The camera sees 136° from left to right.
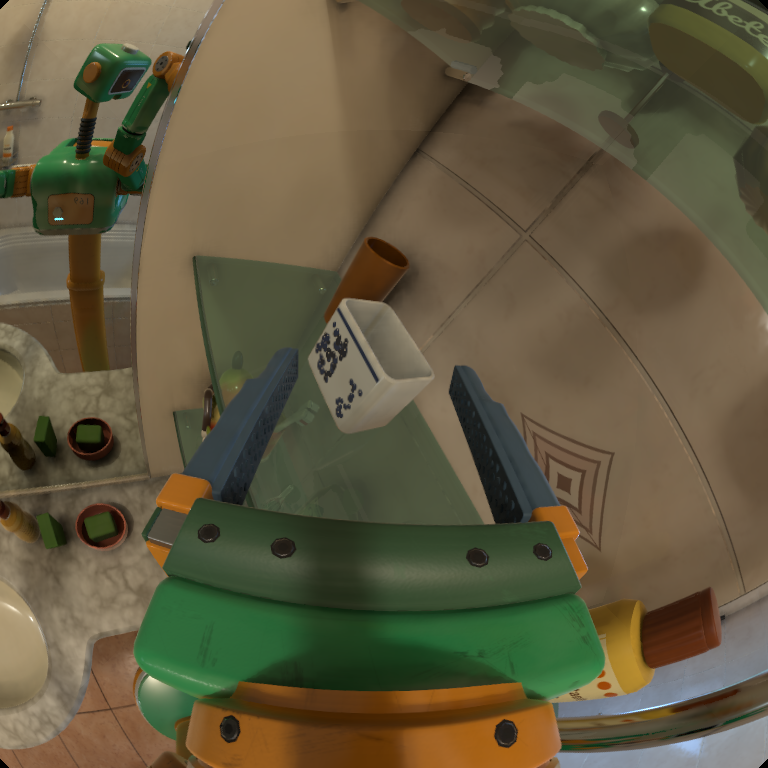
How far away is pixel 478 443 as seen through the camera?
121 mm

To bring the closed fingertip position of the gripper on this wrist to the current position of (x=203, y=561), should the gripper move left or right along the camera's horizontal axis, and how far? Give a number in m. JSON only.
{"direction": "left", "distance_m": 0.028}

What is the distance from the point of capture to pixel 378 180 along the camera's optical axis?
0.297 metres

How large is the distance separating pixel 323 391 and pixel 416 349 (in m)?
0.078

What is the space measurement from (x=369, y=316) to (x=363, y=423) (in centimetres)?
8.7

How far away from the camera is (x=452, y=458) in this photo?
11.27 inches

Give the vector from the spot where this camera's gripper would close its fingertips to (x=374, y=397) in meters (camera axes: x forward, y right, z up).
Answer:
(0.041, -0.002, -0.016)

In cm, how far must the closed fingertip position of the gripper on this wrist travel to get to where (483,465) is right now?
7.8

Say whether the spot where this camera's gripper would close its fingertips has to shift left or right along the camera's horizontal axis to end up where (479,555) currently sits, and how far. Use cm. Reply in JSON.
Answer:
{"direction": "right", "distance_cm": 2.3}

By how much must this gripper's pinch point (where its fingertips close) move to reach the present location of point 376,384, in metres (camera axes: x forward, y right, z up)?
(0.035, 0.000, -0.007)

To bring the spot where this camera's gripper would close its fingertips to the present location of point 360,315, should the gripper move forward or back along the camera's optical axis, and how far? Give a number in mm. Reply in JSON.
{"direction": "forward", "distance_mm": 83}

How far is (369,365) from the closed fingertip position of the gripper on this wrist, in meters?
0.038

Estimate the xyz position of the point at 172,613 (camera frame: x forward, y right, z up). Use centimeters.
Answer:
(3.4, -3.4, -3.6)

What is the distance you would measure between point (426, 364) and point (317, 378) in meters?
0.086

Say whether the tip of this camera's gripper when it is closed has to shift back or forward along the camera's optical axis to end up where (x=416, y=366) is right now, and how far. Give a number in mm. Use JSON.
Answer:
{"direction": "forward", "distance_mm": 71}

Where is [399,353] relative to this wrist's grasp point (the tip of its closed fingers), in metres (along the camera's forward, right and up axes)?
(0.083, 0.016, 0.017)

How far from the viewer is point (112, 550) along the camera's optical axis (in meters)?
0.437

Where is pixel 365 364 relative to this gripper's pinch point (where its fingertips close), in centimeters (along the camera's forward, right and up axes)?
(4.0, -0.8, 0.6)

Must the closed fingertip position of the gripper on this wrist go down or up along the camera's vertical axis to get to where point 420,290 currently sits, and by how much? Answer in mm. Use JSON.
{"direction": "up", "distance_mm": 82}

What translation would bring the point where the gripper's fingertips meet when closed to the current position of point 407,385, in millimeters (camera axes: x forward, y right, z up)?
(43, 20, -8)
